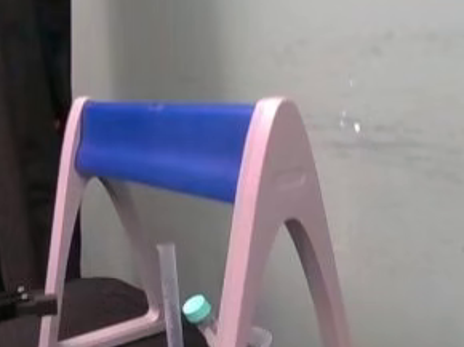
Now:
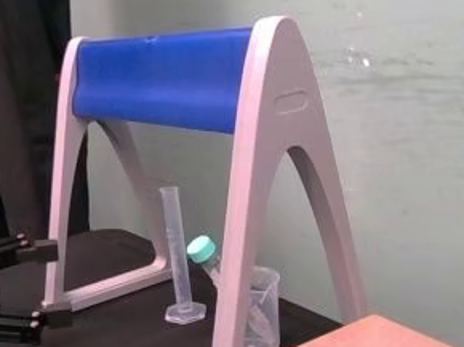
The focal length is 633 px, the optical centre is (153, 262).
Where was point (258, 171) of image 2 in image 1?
[256, 242]
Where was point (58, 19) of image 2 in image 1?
[59, 68]
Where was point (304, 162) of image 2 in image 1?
[300, 233]
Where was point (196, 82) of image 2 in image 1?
[198, 151]
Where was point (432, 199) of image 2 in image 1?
[418, 261]
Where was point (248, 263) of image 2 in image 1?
[244, 328]
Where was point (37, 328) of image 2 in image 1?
out of view
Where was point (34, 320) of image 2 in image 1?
out of view
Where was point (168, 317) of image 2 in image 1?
out of view
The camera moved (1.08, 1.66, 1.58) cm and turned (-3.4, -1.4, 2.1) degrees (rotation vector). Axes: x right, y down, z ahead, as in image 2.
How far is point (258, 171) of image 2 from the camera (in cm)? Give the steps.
Match in image 1: (256, 242)
Lens distortion: small
Corrected for the turn = (256, 242) rotated by (3.4, 1.4, -2.1) degrees = (271, 200)
Shift in y = 200 − 171 = 29 px
Pixels from centre = 200 − 262 = -62 px
Depth = (focal length × move down − pixels from centre × move ahead) / shift = (633 × 1.66 − (-62) × 1.58) / 29 = (1050.78 − (-97.96)) / 29 = 1148.74 / 29 = 39.6 cm
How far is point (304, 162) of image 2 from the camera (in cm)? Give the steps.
Match in image 1: (300, 233)
Lens distortion: small
Corrected for the turn = (300, 233) rotated by (3.4, 1.4, -2.1) degrees = (315, 189)
Shift in y = 189 − 162 = 27 px
Pixels from centre = 189 − 262 = -73 px
Depth = (focal length × move down − pixels from centre × move ahead) / shift = (633 × 1.66 − (-73) × 1.58) / 27 = (1050.78 − (-115.34)) / 27 = 1166.12 / 27 = 43.2 cm
